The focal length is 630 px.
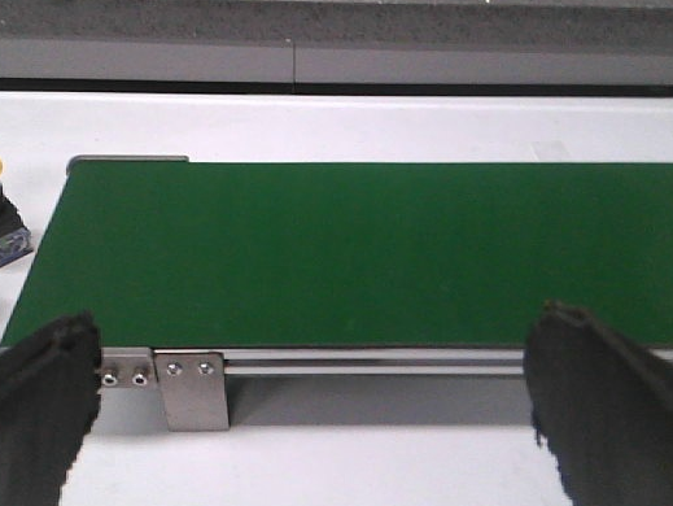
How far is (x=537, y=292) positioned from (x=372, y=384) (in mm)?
110

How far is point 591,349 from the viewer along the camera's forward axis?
93mm

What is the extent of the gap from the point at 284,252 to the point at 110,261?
0.097 metres

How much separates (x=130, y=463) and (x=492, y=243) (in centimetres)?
23.6

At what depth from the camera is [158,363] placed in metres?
0.317

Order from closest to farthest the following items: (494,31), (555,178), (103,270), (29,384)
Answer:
(29,384) → (103,270) → (555,178) → (494,31)

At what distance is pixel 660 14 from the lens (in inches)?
22.13

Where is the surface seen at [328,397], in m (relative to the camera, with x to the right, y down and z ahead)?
(-0.005, 0.084, 0.381)

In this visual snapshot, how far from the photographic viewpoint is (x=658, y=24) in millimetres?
569

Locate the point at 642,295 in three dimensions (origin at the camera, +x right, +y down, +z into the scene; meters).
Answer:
(0.166, 0.022, 0.357)

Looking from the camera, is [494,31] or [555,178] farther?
[494,31]

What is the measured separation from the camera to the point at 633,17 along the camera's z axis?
0.562 m

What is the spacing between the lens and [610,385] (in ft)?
0.292

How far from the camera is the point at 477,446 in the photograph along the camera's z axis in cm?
36.6

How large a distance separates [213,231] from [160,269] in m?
0.040

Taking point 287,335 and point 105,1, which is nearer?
point 287,335

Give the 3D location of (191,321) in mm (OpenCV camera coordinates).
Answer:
(-75, 35, 327)

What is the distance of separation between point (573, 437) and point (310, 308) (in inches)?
9.61

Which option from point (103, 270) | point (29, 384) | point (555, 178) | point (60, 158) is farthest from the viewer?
point (60, 158)

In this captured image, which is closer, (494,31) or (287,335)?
(287,335)

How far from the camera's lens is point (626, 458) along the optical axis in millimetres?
86

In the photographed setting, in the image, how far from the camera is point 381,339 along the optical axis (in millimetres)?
326

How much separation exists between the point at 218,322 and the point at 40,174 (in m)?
0.271
